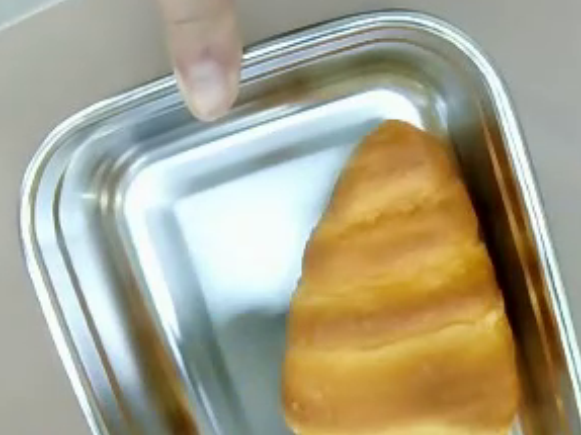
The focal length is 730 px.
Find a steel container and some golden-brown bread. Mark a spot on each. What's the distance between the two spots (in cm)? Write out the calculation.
Steel container: pixel (108, 201), depth ≈ 21.3 cm
Golden-brown bread: pixel (401, 353), depth ≈ 19.3 cm
Gap across the image ≈ 9.7 cm
Depth gap = 21.3 − 19.3 = 2.0 cm
Total distance = √(gap across the image² + depth gap²) = √(9.7² + 2.0²) = 9.9 cm
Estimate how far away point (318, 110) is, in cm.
21.9
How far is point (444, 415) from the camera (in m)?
0.193
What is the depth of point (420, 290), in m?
0.195
